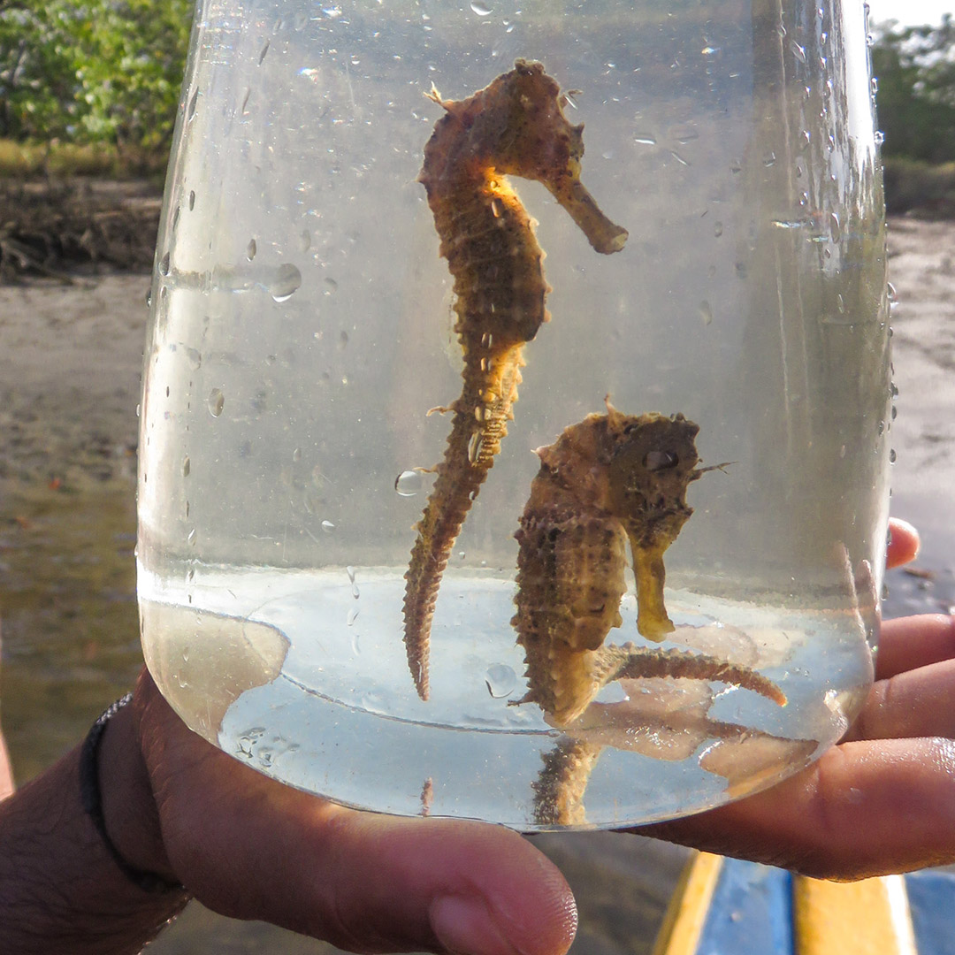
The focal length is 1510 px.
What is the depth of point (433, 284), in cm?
31.3
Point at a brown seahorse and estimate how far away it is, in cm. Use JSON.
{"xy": [490, 289], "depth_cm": 30.2}
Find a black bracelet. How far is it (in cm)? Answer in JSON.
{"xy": [96, 804], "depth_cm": 45.5}
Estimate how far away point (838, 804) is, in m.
0.323
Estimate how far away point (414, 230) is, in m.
0.314
